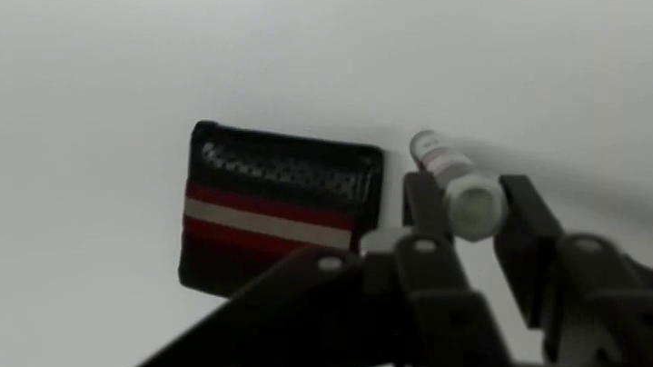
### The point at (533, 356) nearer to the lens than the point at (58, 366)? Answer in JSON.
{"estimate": true}

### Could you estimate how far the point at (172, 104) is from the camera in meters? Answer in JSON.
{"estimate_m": 0.378}

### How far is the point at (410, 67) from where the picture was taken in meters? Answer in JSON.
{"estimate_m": 0.319}

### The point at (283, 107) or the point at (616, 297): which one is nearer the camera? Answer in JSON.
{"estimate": "point at (616, 297)"}

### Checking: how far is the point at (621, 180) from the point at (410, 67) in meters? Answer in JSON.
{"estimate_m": 0.109}

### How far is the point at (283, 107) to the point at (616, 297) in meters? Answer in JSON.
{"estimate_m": 0.261}

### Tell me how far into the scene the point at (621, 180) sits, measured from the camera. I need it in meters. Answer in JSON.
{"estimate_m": 0.290}

